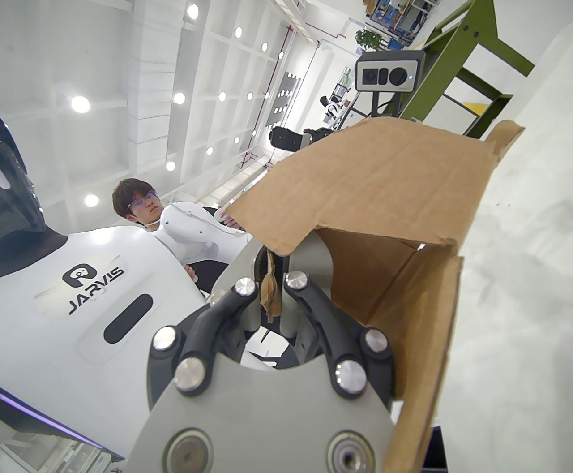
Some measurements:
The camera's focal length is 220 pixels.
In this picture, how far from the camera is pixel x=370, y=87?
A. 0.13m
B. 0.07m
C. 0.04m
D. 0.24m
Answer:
D
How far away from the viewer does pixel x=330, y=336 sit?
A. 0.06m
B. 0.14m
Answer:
A
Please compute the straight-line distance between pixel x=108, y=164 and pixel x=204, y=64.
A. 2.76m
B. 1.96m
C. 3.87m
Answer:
A
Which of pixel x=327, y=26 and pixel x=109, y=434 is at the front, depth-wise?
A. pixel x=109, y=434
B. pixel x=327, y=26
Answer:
A
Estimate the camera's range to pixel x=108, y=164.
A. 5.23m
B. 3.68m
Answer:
B
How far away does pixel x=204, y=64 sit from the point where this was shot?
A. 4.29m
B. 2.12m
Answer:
A
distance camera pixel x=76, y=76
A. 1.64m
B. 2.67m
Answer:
B
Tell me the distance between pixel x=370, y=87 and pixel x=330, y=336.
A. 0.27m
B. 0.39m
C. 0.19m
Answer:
A
